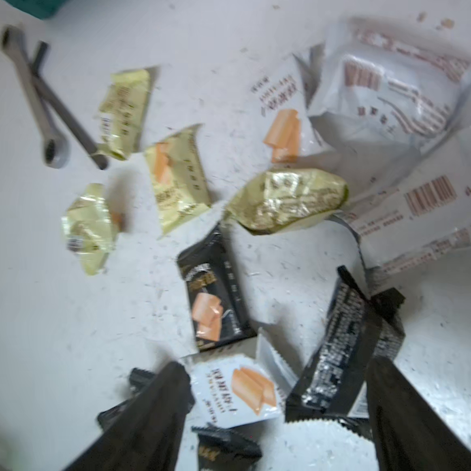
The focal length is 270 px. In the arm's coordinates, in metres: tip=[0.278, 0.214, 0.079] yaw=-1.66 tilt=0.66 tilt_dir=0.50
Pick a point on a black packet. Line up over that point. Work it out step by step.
Black packet: at (348, 346)
Going straight down, the gripper lands at: (324, 320)
Error right in the picture ≈ 0.018 m
Error up in the picture ≈ -0.003 m
Picture right, in the arm's axes = (cos(yaw), sin(yaw)) = (cos(-1.66), sin(-1.66)) = (-0.089, -0.996)
Picture up, in the arm's axes = (-sin(yaw), cos(yaw)) = (0.996, -0.089)
Move = error right · picture right + error up · picture up = 0.018 · (-0.089, -0.996) + (-0.003) · (0.996, -0.089) = (-0.005, -0.018) m
Goal = tip + move = (0.278, 0.214) + (-0.005, -0.018) = (0.273, 0.196) m
Length of the move = √((-0.005)² + (-0.018)²) = 0.019 m
Lined up before the move (within 0.02 m)? 0.019 < 0.02, so yes
